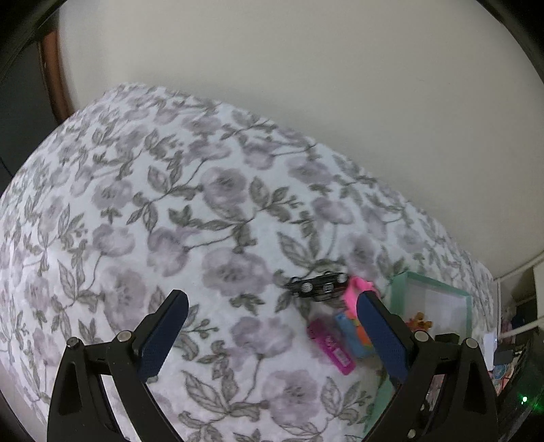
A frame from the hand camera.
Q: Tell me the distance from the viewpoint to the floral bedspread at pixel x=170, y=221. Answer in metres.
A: It's about 0.233 metres away.
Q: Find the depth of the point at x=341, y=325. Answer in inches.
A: It's 8.2 inches away.
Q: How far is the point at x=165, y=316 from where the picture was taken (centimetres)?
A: Maybe 8.2 centimetres.
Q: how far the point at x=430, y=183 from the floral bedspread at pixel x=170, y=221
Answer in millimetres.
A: About 470 millimetres apart.
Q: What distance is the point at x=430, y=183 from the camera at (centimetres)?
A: I'd say 32.9 centimetres.
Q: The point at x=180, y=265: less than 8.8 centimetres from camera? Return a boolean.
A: false
